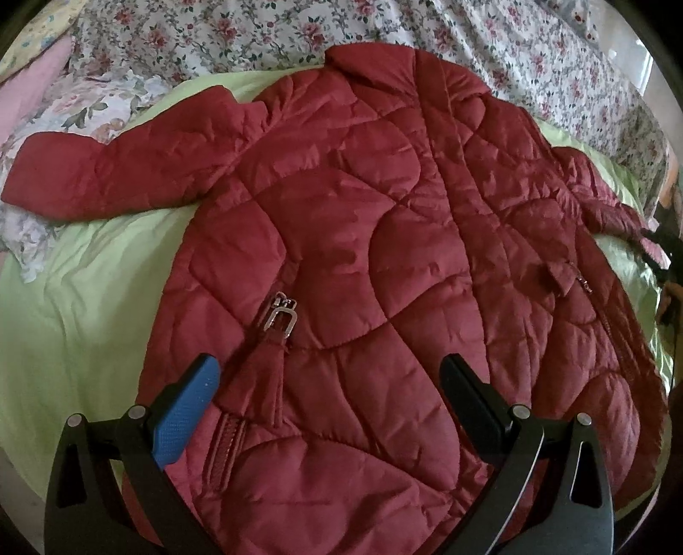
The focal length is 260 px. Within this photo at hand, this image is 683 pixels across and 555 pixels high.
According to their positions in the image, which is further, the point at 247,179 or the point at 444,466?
the point at 247,179

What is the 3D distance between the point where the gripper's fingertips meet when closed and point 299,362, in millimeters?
32

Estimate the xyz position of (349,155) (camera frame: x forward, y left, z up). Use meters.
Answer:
(0.227, -0.019, 0.117)

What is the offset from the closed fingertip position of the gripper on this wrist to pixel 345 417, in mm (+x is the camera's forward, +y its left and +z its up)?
(8, -10, -45)

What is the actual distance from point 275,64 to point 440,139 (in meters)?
0.319

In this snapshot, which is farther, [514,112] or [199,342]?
[514,112]

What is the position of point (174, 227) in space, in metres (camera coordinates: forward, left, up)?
(0.230, 0.156, 0.054)

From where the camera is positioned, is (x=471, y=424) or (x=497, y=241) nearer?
(x=471, y=424)

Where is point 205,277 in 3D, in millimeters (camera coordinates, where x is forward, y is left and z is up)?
(173, 88, 2)

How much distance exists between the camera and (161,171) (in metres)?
0.225

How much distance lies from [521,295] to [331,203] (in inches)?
7.08

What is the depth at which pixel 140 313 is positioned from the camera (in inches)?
7.47

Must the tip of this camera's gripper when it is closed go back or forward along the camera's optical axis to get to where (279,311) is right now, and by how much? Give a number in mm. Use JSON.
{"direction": "forward", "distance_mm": 39}

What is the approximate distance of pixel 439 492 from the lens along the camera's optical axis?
0.388 feet

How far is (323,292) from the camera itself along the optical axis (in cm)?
17.5

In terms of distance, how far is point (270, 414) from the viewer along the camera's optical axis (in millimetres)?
130

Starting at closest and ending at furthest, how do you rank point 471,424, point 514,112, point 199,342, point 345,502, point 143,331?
point 471,424 < point 345,502 < point 199,342 < point 143,331 < point 514,112

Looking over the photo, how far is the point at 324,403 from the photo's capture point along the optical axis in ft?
0.464

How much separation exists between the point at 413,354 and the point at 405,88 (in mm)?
322

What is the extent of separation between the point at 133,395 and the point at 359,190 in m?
0.259

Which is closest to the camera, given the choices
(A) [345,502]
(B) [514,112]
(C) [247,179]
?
(A) [345,502]

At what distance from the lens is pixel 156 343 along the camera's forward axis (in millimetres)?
137

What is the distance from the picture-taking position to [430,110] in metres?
0.266

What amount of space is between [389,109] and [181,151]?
0.245m

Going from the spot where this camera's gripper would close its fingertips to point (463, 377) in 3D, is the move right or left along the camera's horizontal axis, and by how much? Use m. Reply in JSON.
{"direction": "right", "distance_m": 0.052}

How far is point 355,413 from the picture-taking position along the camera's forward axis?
139 millimetres

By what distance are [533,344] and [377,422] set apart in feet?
0.468
